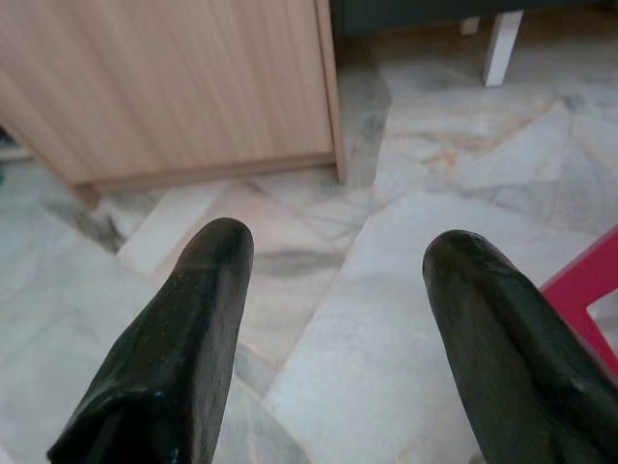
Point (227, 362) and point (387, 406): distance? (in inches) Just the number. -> 22.0
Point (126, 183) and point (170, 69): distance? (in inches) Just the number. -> 13.2
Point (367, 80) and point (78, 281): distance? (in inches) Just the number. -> 32.8
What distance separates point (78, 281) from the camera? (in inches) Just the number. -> 30.7
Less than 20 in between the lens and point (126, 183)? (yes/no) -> no
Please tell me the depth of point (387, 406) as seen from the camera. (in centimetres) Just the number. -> 57.2
